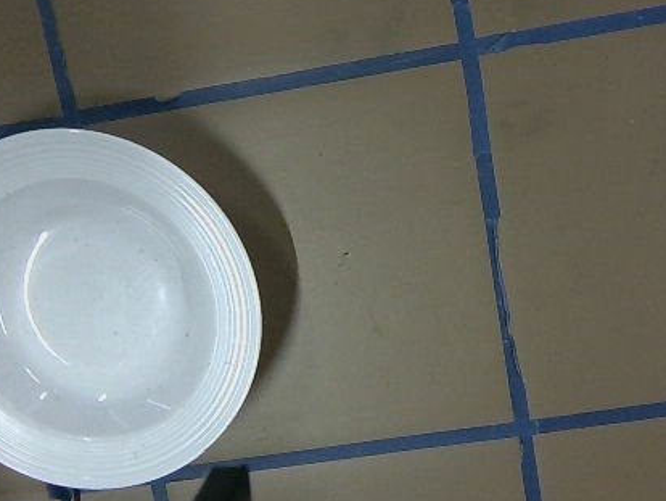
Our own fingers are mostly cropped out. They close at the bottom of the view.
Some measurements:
Left or right: where is the empty white round plate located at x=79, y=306 relative to the jaws? Tell me briefly.
Answer: Hmm, left.
